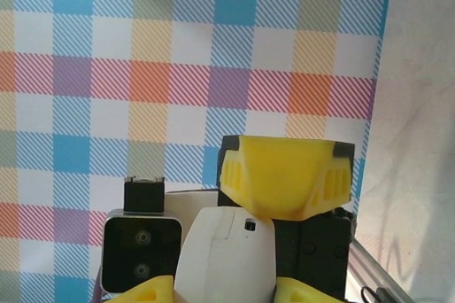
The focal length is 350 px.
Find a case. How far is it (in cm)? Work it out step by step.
Position in the image: (226, 299)
Edge pixels: (174, 292), (272, 292)
Apparent size = 272 - 174 = 98 px
Real size ≈ 2.3 cm
Distance from the camera = focal length · real size / apparent size = 350 · 2.3 / 98 = 8.2 cm
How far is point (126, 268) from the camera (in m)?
0.180
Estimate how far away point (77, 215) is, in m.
0.831
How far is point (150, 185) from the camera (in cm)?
19.4
